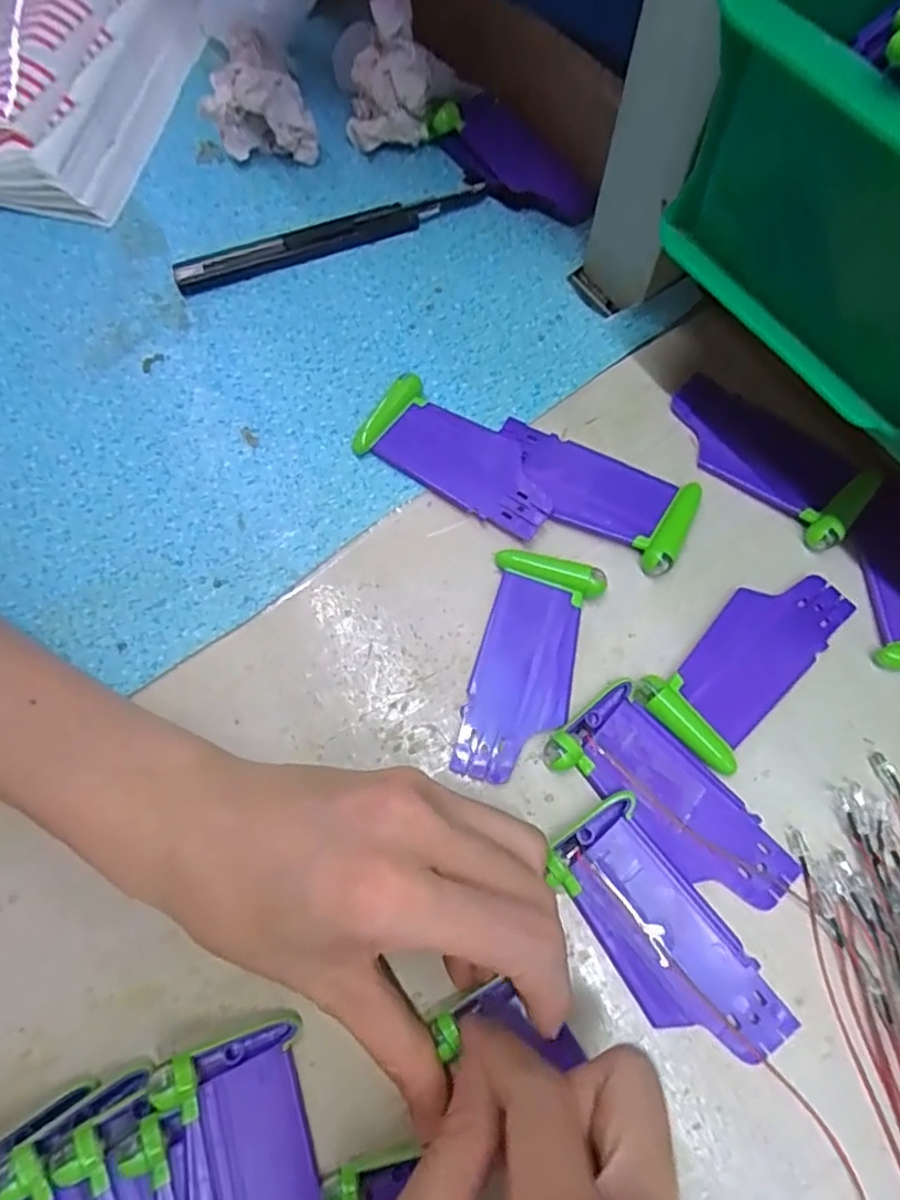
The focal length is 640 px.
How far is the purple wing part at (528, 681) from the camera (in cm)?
24.7
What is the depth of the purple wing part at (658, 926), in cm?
21.4
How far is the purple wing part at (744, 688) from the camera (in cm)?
24.7
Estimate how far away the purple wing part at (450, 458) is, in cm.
27.7
